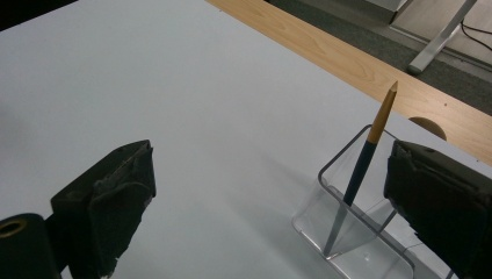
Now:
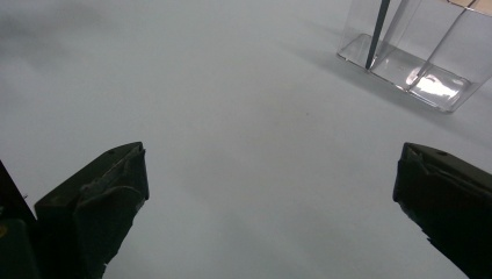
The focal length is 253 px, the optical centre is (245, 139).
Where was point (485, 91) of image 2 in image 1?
out of view
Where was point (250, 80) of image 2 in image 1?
[179, 262]
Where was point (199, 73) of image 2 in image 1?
hidden
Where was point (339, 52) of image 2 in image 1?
[295, 219]
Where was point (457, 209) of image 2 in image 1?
on the gripper
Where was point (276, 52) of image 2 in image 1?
[220, 211]
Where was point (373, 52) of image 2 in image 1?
[331, 249]
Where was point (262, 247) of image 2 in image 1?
out of view
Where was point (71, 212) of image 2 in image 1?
on the gripper
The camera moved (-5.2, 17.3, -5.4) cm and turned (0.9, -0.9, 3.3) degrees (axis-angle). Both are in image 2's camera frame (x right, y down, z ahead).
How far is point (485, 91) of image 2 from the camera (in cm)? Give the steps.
In image 1: out of view, so can't triangulate
Depth by eye ≈ 24.8 cm
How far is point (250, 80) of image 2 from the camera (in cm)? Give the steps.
In image 1: (179, 262)
Lens distortion: small
With the camera's turn undone = (179, 262) rotated by (-0.9, 0.9, -3.3) degrees = (190, 270)
Shift in y = 270 - 80 = 190 px
Pixels from centre = 270 - 139 = 131 px
Depth = (focal length * move down - pixels from centre * move ahead) / shift = (253 * 17.3 - 131 * (-5.4)) / 190 = (4376.9 - (-707.4)) / 190 = 5084.3 / 190 = 26.8 cm
